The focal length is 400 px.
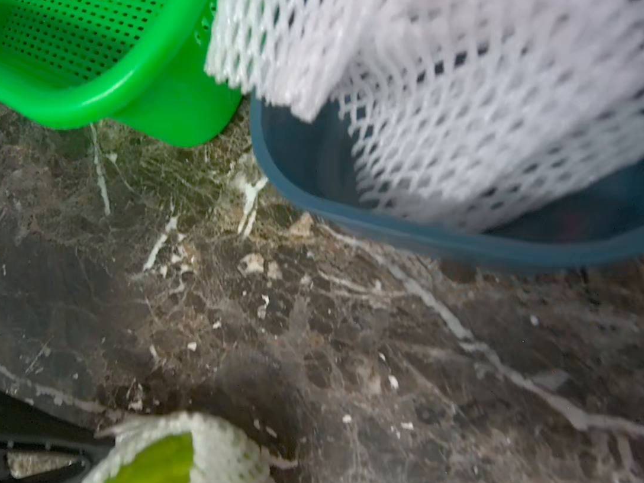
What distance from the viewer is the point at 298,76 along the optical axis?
0.455ft

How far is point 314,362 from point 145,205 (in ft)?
0.51

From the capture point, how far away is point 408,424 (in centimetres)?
18.7

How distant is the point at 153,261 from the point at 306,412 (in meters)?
0.14

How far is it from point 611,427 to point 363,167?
148 mm

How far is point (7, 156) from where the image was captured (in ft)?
1.06

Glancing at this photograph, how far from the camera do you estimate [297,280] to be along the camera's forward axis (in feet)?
0.73

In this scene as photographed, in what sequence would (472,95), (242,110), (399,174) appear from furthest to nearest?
(242,110) → (399,174) → (472,95)

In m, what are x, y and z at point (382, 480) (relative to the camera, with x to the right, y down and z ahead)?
(0.029, 0.107, 0.182)

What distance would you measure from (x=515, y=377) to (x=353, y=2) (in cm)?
15.4

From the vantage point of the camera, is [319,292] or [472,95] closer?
[472,95]

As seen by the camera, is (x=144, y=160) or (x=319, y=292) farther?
(x=144, y=160)

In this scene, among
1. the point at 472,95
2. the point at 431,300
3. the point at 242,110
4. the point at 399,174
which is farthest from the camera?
the point at 242,110

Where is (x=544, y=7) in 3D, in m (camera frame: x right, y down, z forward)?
(0.065, -0.064, 0.136)

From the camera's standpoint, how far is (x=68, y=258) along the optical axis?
10.80 inches

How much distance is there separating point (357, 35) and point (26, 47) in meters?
0.35

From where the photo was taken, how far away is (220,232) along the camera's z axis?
245 mm

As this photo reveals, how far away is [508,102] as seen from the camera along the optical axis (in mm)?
148

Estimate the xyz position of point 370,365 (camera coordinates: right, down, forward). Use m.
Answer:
(0.024, 0.059, 0.199)

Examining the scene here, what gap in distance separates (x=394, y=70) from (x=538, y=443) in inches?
6.05

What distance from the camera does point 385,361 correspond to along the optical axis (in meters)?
0.20

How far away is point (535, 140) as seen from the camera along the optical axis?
0.15m
